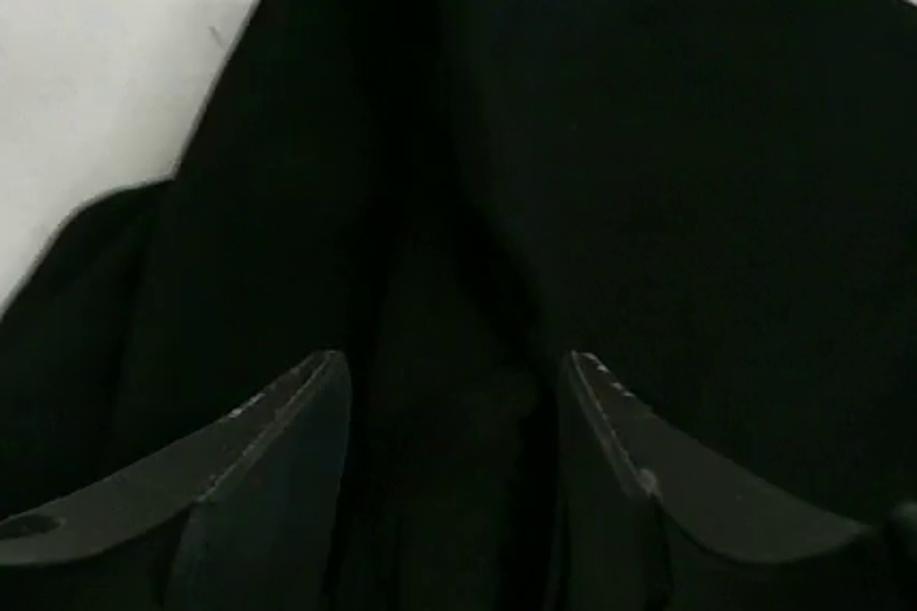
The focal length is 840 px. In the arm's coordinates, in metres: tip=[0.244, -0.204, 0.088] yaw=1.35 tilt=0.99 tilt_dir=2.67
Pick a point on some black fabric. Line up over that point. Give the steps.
Black fabric: at (513, 132)
Spot straight below the gripper: (357, 360)
Gap right in the picture ≈ 0.035 m
Gap up in the picture ≈ 0.058 m
Picture right, in the arm's axes = (cos(yaw), sin(yaw)) = (cos(1.35), sin(1.35)) = (0.219, 0.976)
Picture up, in the arm's axes = (-sin(yaw), cos(yaw)) = (-0.976, 0.219)
Move = gap right × picture right + gap up × picture up = 0.035 × (0.219, 0.976) + 0.058 × (-0.976, 0.219) = (-0.049, 0.047) m
Goal = tip + move = (0.244, -0.204) + (-0.049, 0.047) = (0.195, -0.157) m
Length of the move = √((-0.049)² + 0.047²) = 0.068 m
Lined up before the move (within 0.02 m)? 0.068 ≥ 0.02, so no
